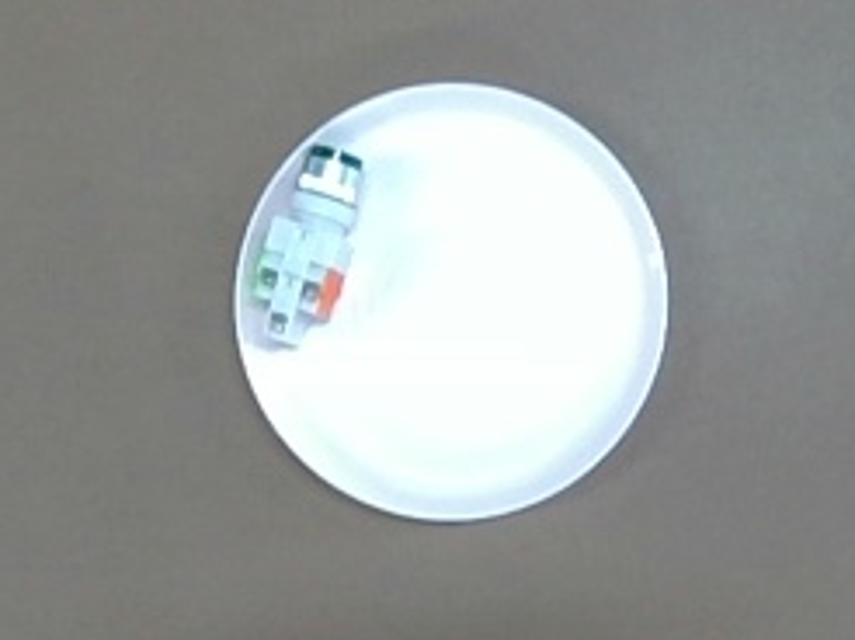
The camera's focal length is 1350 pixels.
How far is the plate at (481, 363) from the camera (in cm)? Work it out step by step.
Actual span ≈ 18.7 cm
Opposite edges: (450, 85), (450, 520)
Apparent span = 520 − 85 = 435 px
Depth = focal length × actual span / apparent span = 1350 × 18.7 / 435 = 58.0 cm
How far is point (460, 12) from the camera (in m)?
0.582
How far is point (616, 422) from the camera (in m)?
0.576
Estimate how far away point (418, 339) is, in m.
0.590
